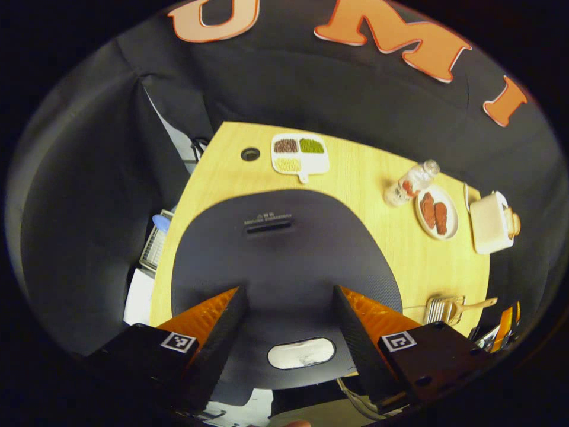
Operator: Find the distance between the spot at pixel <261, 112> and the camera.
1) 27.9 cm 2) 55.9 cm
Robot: 2) 55.9 cm
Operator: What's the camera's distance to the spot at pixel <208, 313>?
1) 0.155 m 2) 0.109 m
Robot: 2) 0.109 m
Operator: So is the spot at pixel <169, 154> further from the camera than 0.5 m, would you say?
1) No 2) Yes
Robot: 2) Yes
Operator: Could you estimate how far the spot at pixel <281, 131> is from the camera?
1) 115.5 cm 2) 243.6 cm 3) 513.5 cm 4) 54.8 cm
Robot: 4) 54.8 cm
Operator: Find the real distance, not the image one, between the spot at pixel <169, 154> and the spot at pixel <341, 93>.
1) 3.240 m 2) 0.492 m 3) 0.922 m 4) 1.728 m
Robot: 3) 0.922 m
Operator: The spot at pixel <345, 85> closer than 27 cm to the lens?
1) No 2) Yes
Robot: 1) No
